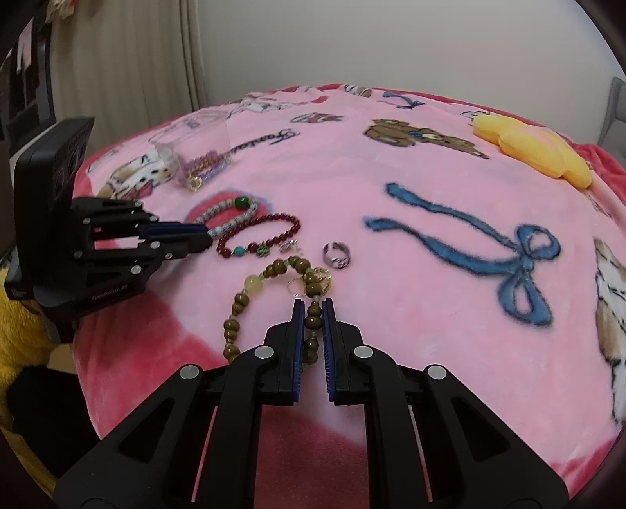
Query: The point at column 235, row 222 from the point at column 202, row 237, distance in centimetres? Answer in JSON.
Result: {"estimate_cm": 3}
Query: Who's farther from the camera here, the point at column 152, row 324 or the point at column 235, row 222? Answer in JSON.
Result: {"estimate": "point at column 235, row 222"}
Query: How do the point at column 267, row 198 and the point at column 202, row 237 compare, which is closer to the camera? Answer in JSON.
Result: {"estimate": "point at column 202, row 237"}
Query: From this vantage point, how far off is the point at column 256, row 268 in centimetres? Answer in JSON.
Result: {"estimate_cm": 16}
Query: Tell me the distance from the viewpoint to the point at column 366, row 335. Measure in centimetres. Answer in JSON.
Result: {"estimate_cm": 12}
